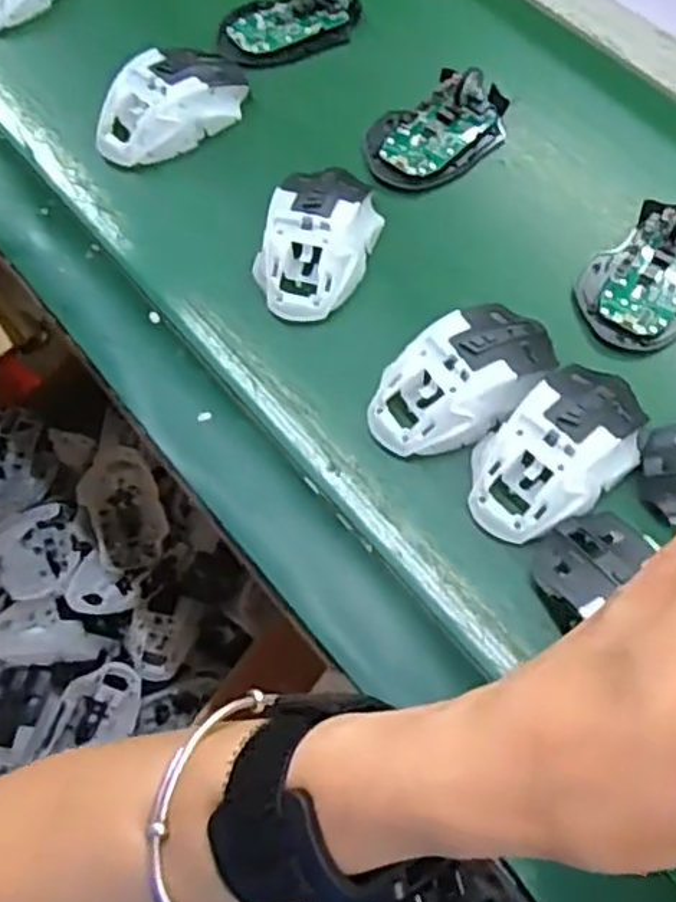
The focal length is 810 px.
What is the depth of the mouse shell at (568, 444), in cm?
44.4
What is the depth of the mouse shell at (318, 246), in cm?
51.8
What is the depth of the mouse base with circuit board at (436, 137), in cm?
57.5
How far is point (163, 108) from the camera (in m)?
0.557
